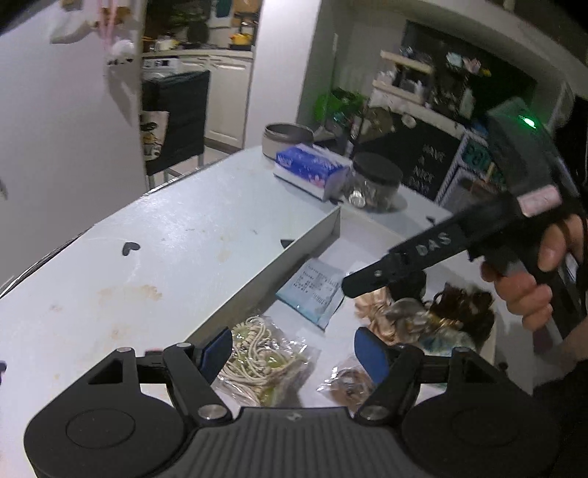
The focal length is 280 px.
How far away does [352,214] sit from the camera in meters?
0.38

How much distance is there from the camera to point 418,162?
1.40 m

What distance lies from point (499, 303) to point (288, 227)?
38.3cm

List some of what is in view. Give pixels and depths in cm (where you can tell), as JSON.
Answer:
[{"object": "bagged cords", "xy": [265, 353]}, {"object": "drawer", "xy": [294, 243], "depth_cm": 31.0}, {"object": "black chair", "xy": [176, 121], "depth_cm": 102.5}]

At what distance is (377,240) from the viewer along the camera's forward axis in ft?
1.25

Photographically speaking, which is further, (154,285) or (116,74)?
(116,74)

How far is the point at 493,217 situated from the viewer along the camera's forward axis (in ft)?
0.40

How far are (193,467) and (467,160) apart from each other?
1.61 metres

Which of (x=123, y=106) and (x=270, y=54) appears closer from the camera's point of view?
(x=123, y=106)

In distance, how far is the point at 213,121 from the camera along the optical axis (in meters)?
2.01

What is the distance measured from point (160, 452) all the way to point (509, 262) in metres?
0.21

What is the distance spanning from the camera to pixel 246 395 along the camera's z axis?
8.12 inches

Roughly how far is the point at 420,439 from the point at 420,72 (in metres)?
1.70

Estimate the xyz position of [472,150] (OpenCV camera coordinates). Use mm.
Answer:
(955, -615, 1139)

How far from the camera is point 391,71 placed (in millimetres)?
1208

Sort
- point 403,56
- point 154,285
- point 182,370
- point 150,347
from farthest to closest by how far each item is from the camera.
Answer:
point 403,56, point 154,285, point 150,347, point 182,370

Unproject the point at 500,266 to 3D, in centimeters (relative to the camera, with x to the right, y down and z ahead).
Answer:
(14.5, 0.0, 15.1)

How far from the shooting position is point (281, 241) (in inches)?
15.16
